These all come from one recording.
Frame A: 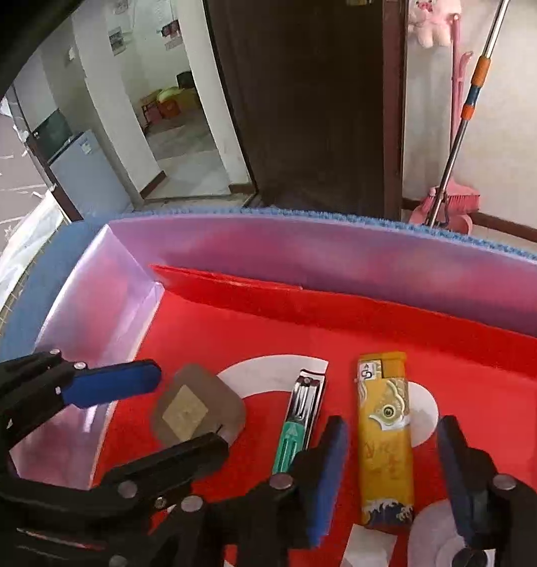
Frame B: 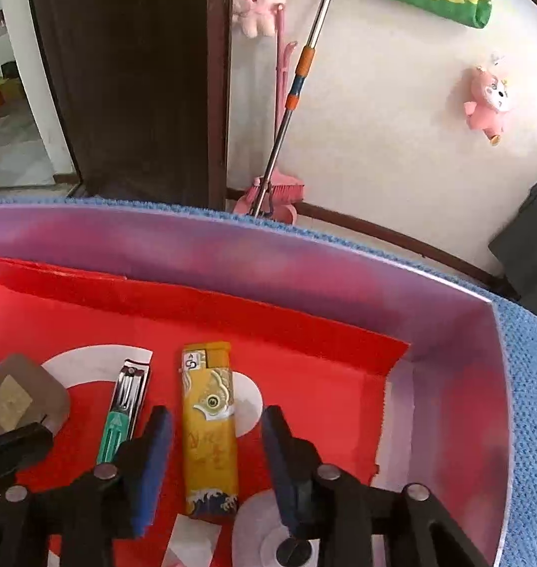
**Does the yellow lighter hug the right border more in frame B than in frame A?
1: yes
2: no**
2

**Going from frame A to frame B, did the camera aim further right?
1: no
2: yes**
2

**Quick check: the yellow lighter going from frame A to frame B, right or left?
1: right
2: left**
2

